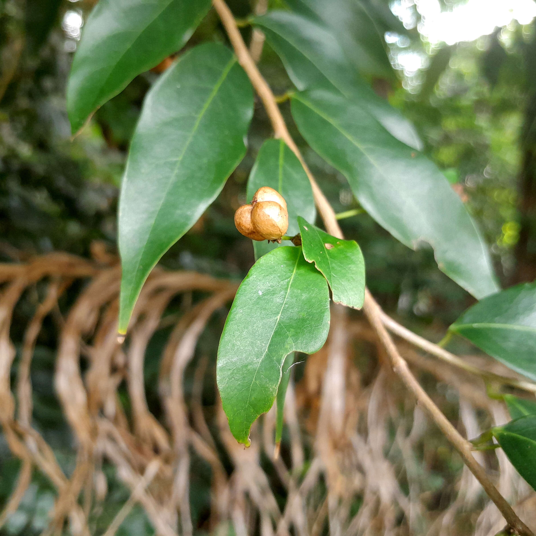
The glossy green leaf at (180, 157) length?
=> 97 millimeters
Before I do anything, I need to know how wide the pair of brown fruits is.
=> 14 millimeters
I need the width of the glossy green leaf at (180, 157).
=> 33 millimeters
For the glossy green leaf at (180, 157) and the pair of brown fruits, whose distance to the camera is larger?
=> The glossy green leaf
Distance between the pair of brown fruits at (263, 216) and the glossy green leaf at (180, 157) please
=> 49 millimeters
